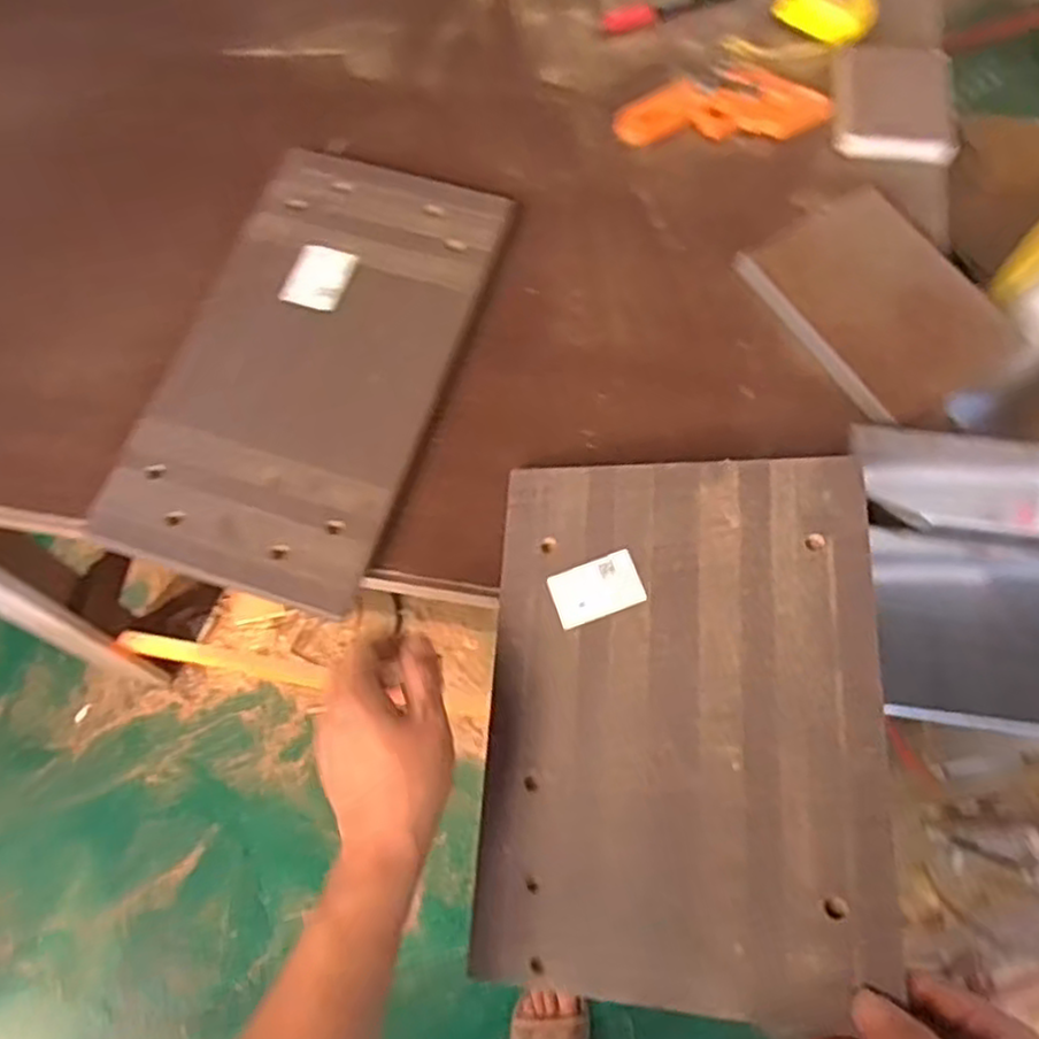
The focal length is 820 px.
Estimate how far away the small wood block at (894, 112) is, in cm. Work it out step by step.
Edge pixels: (833, 105), (953, 105)
Physical size ~ 10.8 cm
Size in the image = 953 - 833 = 120 px
Depth = focal length * physical size / size in the image = 820 * 10.8 / 120 = 73.8 cm
